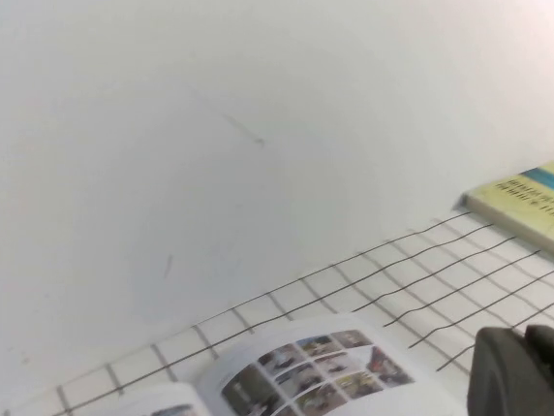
estimated 3D distance, point 266,210 to point 65,323	21.8 cm
Euclidean point 337,324–point 130,306	21.2 cm
depth of point 337,324	61.4 cm
viewer distance to point 87,281	51.8 cm
